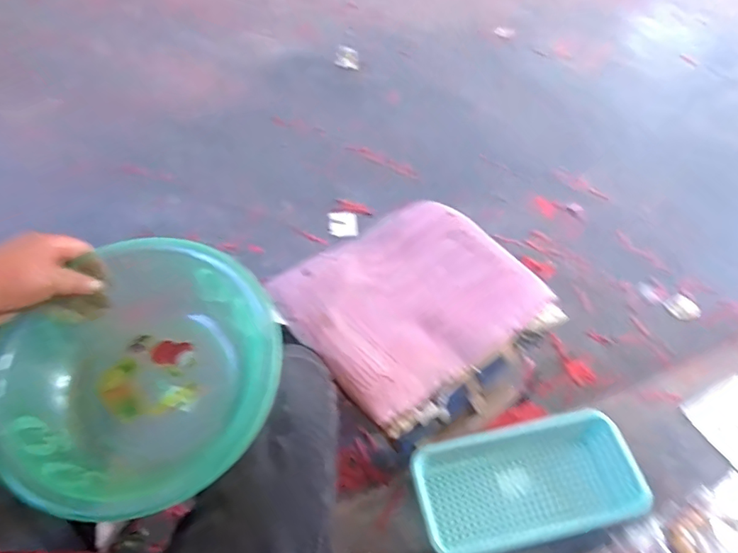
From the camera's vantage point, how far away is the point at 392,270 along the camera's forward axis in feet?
2.468

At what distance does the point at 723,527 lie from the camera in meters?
0.479

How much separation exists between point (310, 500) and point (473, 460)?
0.932ft

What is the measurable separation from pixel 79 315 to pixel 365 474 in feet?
1.744

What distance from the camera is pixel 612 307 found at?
3.436 feet

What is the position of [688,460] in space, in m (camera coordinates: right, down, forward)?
(0.424, 0.245, 0.676)

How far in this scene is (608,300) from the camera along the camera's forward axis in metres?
1.060

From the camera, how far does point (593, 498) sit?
62.4cm

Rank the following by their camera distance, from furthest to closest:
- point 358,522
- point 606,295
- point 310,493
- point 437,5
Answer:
1. point 437,5
2. point 606,295
3. point 358,522
4. point 310,493

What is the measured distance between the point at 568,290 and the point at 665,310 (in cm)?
19.1

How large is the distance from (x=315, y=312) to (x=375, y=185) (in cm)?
68.2

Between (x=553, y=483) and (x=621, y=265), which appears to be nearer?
(x=553, y=483)

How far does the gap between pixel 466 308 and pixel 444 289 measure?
4.2cm

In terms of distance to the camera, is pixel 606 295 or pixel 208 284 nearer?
pixel 208 284

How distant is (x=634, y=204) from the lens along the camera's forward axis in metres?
1.258

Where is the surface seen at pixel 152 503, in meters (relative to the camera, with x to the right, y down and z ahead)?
(-0.163, 0.171, 0.384)

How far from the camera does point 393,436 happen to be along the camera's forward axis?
605 mm

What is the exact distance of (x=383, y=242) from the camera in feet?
2.535

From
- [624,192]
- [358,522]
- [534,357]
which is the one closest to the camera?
[358,522]

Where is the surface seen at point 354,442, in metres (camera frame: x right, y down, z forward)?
(-0.025, 0.284, 0.875)

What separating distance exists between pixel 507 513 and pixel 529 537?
49mm

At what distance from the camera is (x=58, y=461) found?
43.1 cm

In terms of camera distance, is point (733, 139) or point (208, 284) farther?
point (733, 139)
